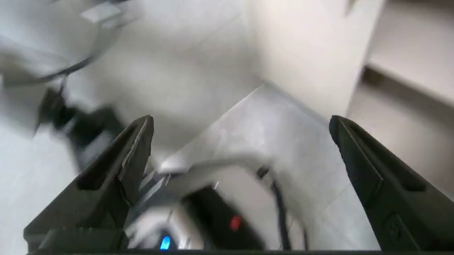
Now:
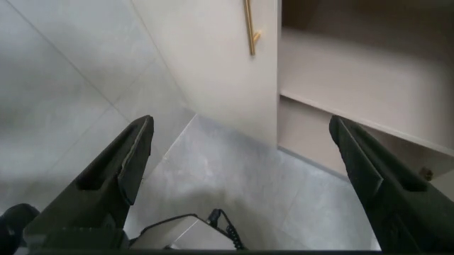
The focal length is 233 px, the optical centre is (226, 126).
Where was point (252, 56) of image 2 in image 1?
[347, 14]
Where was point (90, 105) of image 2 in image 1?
[175, 43]
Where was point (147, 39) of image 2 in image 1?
out of view
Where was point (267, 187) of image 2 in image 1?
[319, 168]
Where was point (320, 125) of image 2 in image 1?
[398, 119]
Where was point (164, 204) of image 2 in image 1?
[212, 158]
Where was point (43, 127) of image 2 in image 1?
[136, 50]
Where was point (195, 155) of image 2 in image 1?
[253, 121]
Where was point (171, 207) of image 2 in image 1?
[218, 163]
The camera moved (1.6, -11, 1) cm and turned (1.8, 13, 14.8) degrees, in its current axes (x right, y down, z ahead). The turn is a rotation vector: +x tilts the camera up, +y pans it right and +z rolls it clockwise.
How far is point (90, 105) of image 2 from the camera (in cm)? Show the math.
Same point in image 1: (175, 43)
Lens distortion: small
Without the rotation = (175, 43) rotated by (-1.8, -13, -14.8) degrees = (96, 68)
Parallax in y = 68 - 105 = -37 px
Pixels from centre = 68 - 126 = -58 px
Depth = (focal length · move down - pixels from centre · move ahead) / parallax = (233 · (-11) - (-58) · 1) / (-37) = (-2563 - (-58)) / (-37) = -2505 / (-37) = 67.7 cm
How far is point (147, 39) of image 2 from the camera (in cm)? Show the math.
Same point in image 1: out of view, so can't triangulate
Depth ≈ 72.1 cm
